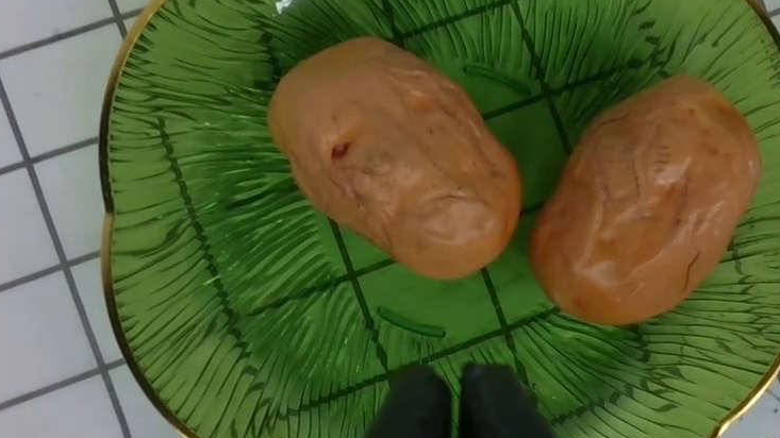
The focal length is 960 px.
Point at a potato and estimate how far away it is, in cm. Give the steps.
Position in the image: (396, 153)
Opposite edges: (285, 74), (512, 234)
Size in pixels = √((512 - 285)² + (234 - 74)²) = 278 px
Real size ≈ 9.1 cm
Distance = focal length · real size / size in pixels = 960 · 9.1 / 278 = 31.4 cm
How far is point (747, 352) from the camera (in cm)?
34.6
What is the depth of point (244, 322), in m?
0.350
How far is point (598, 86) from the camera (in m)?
0.373
